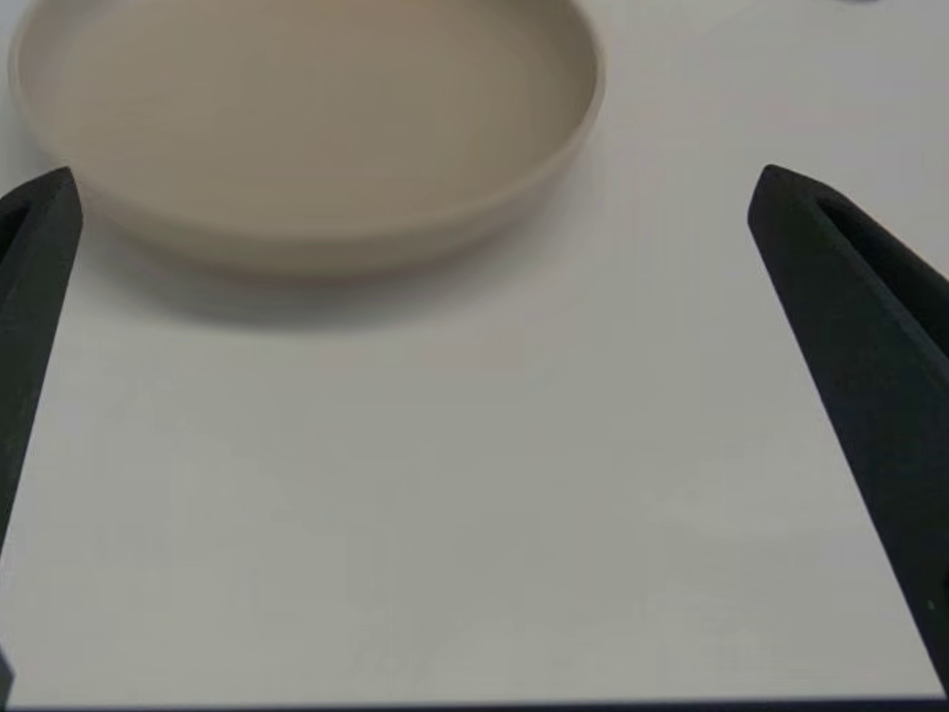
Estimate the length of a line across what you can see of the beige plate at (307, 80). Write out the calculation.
Actual span ≈ 20.1 cm
Edge pixels: (11, 91), (604, 91)
Span in the image = 604 - 11 = 593 px
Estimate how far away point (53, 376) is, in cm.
25.2
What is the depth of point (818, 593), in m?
0.210
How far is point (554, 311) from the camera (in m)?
0.273
